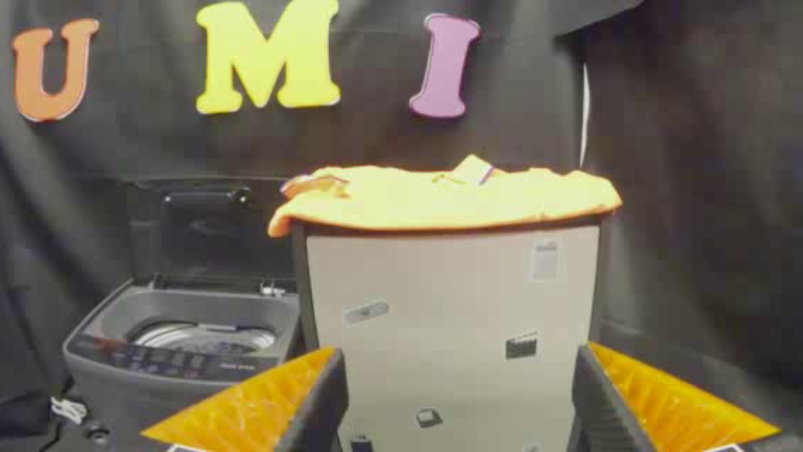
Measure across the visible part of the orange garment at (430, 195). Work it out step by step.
Physical span ≈ 39.4 cm
Edges: (278, 206), (612, 184)
Apparent span = √((612 − 278)² + (206 − 184)²) = 335 px
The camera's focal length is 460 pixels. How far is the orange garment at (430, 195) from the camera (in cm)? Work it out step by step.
Distance = focal length × physical span / apparent span = 460 × 39.4 / 335 = 54.1 cm
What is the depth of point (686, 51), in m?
0.724
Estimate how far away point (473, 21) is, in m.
1.100
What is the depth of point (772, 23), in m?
0.517
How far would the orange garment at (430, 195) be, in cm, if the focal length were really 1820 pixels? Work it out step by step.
Distance = focal length × physical span / apparent span = 1820 × 39.4 / 335 = 214.1 cm
